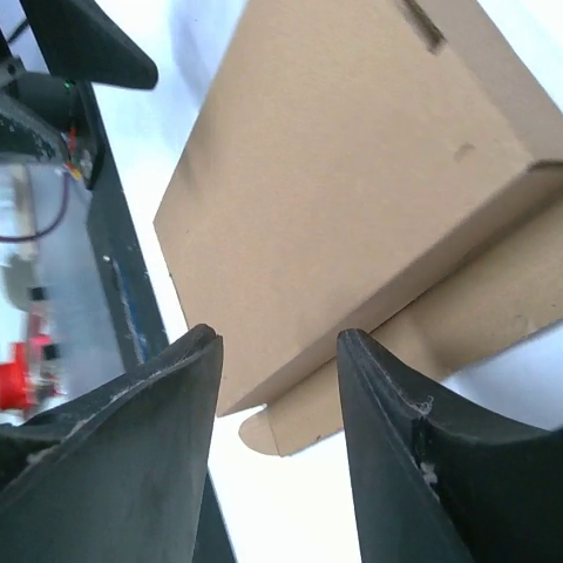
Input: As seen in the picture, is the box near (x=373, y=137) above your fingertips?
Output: Yes.
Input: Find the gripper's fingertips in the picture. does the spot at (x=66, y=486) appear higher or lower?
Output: In the picture, the spot at (x=66, y=486) appears lower than the gripper's fingertips.
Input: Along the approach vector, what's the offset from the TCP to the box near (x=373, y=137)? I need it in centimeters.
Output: Approx. 3.9 cm.
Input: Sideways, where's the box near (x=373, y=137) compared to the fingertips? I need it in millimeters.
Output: Should be 29 mm right.
